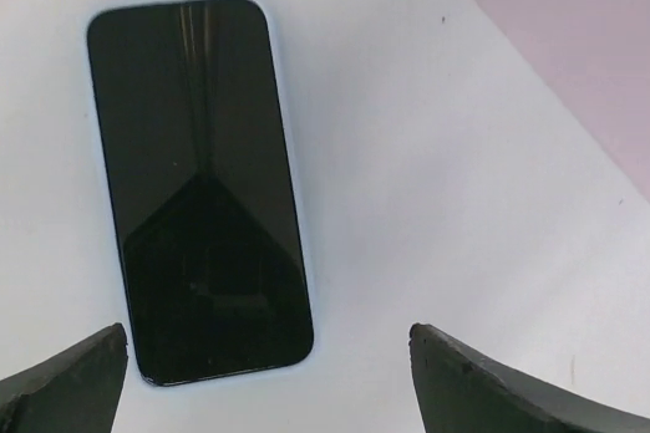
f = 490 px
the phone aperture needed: 7.1 cm.
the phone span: 14.9 cm.
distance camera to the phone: 19.0 cm.
